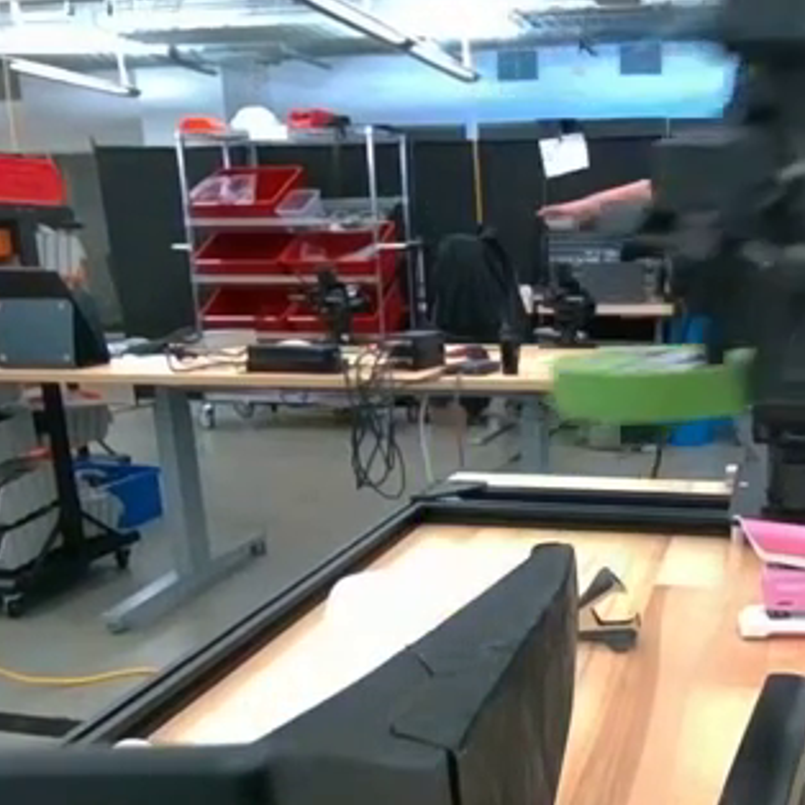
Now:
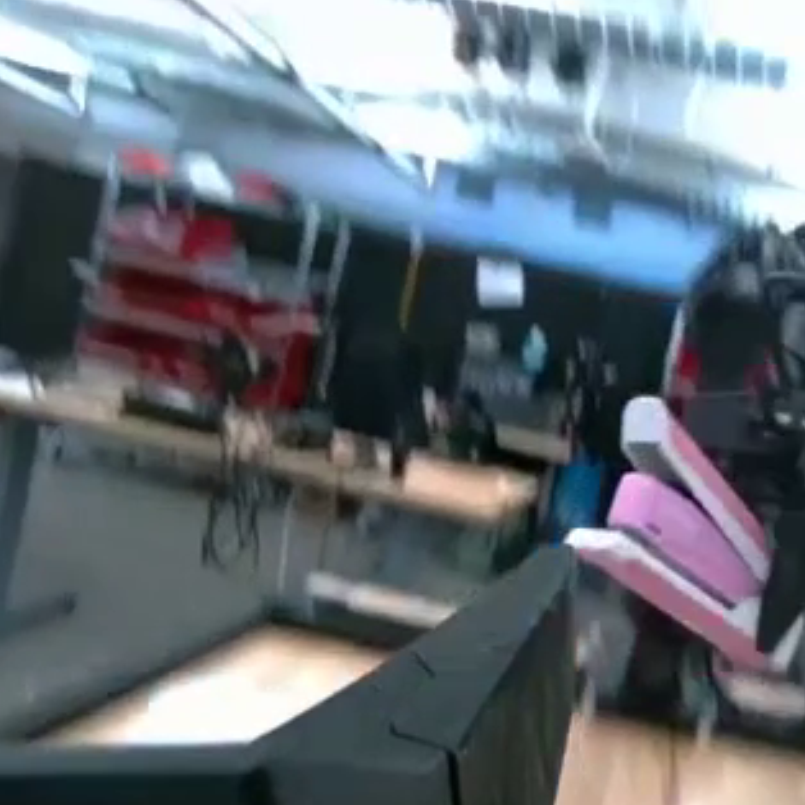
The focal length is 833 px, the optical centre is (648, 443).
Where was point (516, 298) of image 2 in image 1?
[582, 164]
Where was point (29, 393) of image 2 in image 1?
[170, 369]
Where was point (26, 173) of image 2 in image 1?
[102, 164]
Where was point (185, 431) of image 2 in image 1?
[310, 375]
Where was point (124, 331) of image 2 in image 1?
[232, 292]
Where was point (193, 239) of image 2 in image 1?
[265, 188]
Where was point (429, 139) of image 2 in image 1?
[458, 22]
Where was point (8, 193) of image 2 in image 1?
[95, 187]
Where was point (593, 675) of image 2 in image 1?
[736, 509]
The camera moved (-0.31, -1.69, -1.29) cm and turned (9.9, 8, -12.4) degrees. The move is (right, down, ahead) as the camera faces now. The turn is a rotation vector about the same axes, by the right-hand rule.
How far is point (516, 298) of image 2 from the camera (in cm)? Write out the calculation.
In image 1: (582, 164)
Lens distortion: small
Corrected for the turn = (582, 164) rotated by (-9.9, -8, 12.4) degrees = (514, 293)
Parallax in y = 293 - 298 = -5 px, too small to triangulate
Estimated depth ~ 521.8 cm
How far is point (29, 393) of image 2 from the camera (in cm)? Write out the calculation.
In image 1: (170, 369)
Lens distortion: too large to triangulate
Estimated depth ~ 221.3 cm
